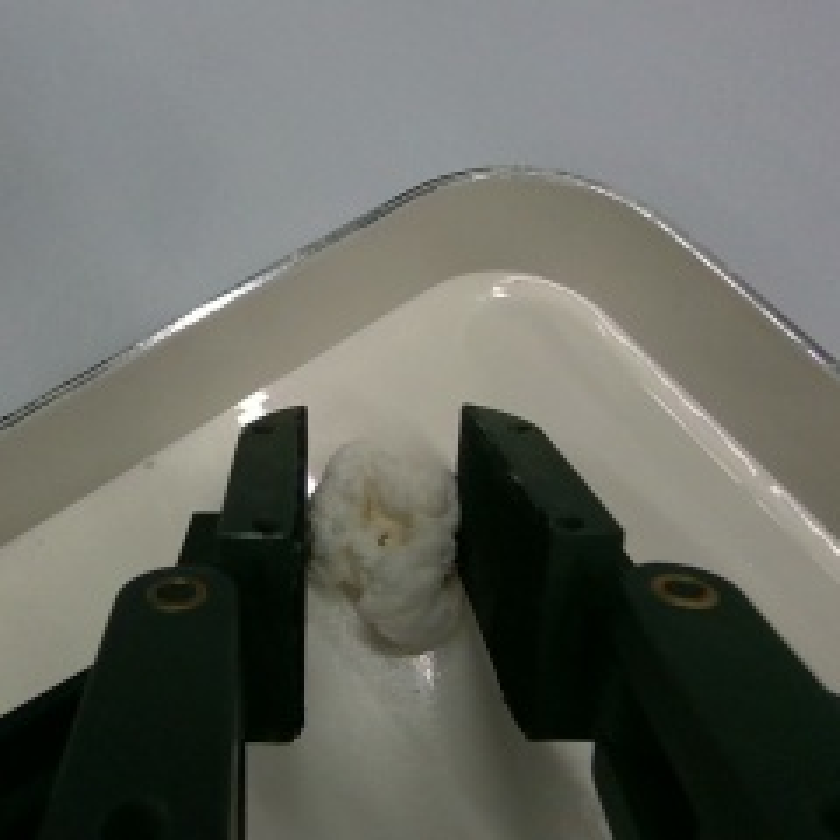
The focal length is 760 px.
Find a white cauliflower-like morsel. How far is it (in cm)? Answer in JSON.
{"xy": [386, 509], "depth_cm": 9.1}
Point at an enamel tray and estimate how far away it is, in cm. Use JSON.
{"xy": [509, 295], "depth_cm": 13.2}
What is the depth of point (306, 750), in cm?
10.1
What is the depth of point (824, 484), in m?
0.109
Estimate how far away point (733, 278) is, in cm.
11.1
